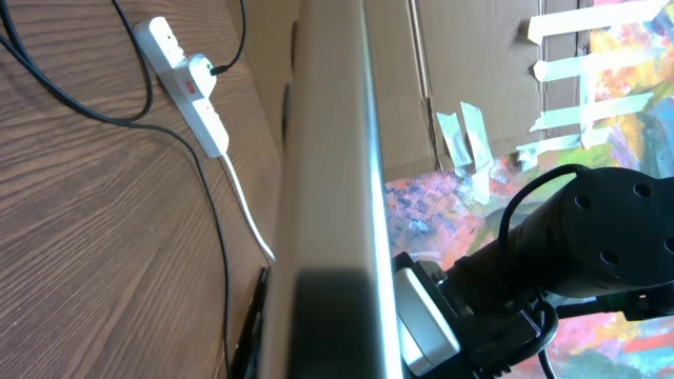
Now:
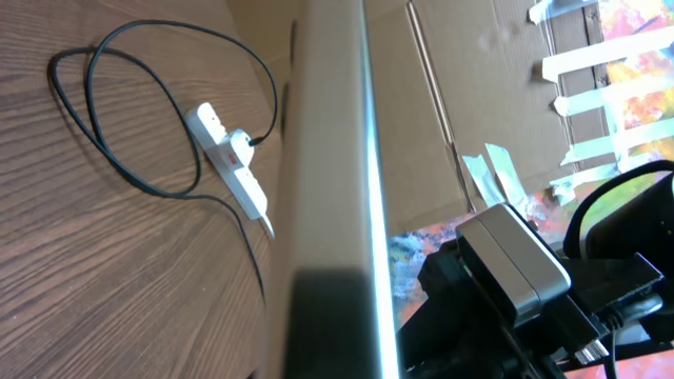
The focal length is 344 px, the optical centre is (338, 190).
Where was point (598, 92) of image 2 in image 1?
[577, 60]
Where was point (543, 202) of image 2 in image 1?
[507, 166]
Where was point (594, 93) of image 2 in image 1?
[573, 60]
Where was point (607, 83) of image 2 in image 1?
[587, 52]
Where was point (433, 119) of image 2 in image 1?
[412, 70]
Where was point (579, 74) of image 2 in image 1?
[563, 38]
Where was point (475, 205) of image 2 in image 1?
[442, 164]
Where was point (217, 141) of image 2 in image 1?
[173, 65]
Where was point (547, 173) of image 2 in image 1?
[515, 138]
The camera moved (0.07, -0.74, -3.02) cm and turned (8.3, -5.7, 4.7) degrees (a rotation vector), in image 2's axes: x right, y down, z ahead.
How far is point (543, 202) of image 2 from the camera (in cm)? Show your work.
In image 1: (507, 166)
Lens distortion: small
With the camera's turn undone = (507, 166) rotated by (-8.3, 5.7, -4.7) degrees = (551, 200)
Disparity in x = 551 - 543 = 8 px, too small to triangulate
Estimated depth ≈ 101.2 cm
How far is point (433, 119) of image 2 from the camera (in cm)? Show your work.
In image 1: (412, 70)
Lens distortion: small
With the camera's turn undone = (412, 70) rotated by (-8.3, 5.7, -4.7) degrees = (437, 114)
Disparity in y = 114 - 119 = -5 px, too small to triangulate
Estimated depth ≈ 94.5 cm
